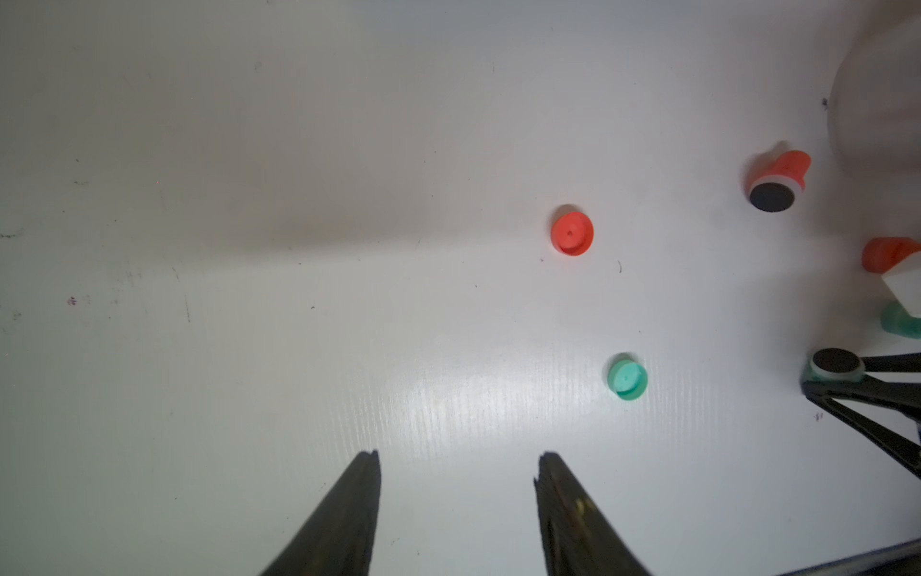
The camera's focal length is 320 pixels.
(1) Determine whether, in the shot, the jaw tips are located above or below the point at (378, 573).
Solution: Above
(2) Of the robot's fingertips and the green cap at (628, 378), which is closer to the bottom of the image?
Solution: The robot's fingertips
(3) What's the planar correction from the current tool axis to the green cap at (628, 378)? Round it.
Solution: Right by 12cm and down by 7cm
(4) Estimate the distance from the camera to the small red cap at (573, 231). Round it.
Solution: About 21cm
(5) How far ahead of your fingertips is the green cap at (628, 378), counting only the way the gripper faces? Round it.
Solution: About 12cm
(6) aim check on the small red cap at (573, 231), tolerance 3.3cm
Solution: No
